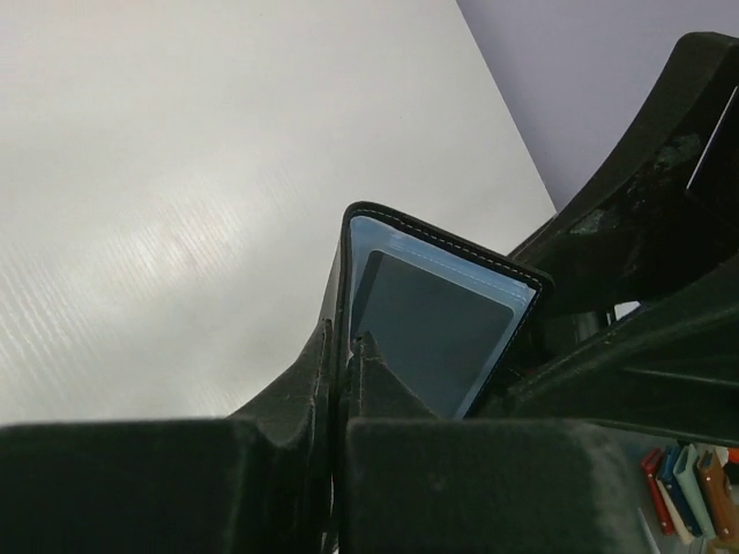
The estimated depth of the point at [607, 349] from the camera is 12.5 centimetres.
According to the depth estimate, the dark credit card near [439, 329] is 16.8 centimetres from the camera.
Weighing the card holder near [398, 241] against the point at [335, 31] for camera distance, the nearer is the card holder near [398, 241].
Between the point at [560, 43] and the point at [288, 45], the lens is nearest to the point at [288, 45].
